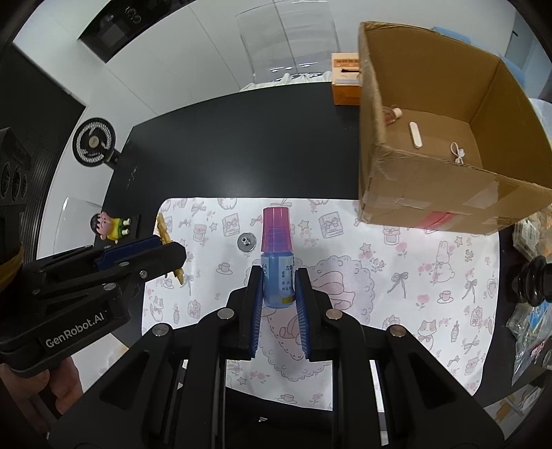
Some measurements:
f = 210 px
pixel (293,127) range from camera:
44 cm
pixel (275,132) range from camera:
45 cm
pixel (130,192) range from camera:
60 cm
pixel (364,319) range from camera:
29 cm
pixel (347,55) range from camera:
36 cm
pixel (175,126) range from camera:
61 cm
